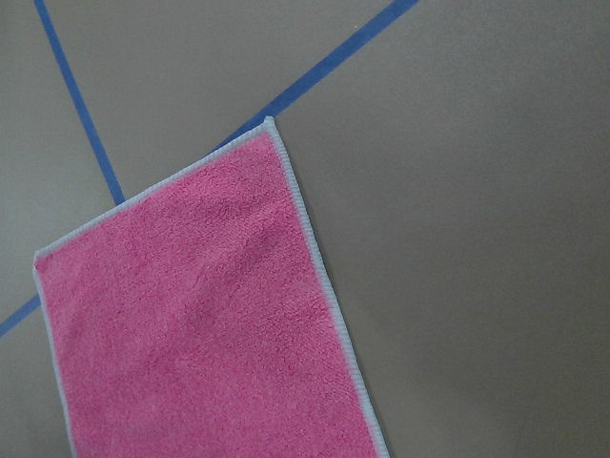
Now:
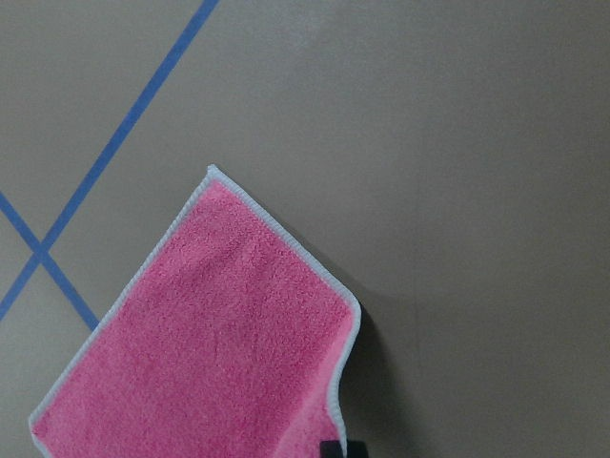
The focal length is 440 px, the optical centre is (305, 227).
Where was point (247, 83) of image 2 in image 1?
[397, 125]
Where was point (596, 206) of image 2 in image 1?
out of view
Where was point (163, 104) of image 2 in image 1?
[296, 117]
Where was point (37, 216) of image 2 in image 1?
[135, 187]
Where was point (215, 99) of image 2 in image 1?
[356, 131]
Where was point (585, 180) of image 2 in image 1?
out of view
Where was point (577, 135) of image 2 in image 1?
out of view
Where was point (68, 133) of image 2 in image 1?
[186, 113]
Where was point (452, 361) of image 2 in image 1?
out of view
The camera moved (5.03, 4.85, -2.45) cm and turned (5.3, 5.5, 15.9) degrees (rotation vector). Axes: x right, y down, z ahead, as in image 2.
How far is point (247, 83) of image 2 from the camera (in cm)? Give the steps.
Same point in image 1: (397, 125)
Lens distortion: small
Corrected for the turn = (397, 125) rotated by (-5.3, -5.5, -15.9) degrees = (328, 153)
Disparity in x = 328 − 247 = 81 px
Pixels from centre = 328 − 305 = 23 px
Depth = (focal length × move right − pixels from centre × move ahead) / disparity = (440 × 5.03 − 23 × (-2.45)) / 81 = (2213.2 − (-56.35)) / 81 = 2269.55 / 81 = 28.0 cm
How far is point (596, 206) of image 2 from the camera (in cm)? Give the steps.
Same point in image 1: out of view, so can't triangulate
Depth by eye ≈ 21.0 cm
